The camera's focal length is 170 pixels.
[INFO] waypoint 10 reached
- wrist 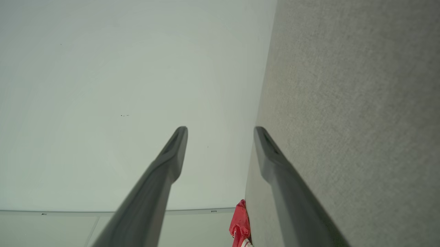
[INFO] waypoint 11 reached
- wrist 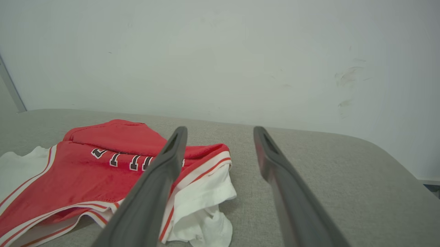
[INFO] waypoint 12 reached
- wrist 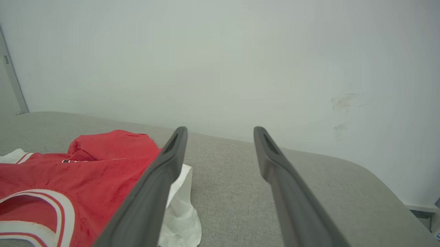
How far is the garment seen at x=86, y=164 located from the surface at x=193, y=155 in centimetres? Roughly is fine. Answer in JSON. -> {"value_cm": 20}
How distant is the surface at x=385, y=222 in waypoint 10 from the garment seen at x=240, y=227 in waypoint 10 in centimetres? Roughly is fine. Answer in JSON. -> {"value_cm": 55}
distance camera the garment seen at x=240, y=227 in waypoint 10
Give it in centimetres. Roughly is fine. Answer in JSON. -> {"value_cm": 58}
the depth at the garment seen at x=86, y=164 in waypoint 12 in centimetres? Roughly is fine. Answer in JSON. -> {"value_cm": 27}
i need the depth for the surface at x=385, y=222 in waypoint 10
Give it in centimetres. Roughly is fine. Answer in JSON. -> {"value_cm": 12}
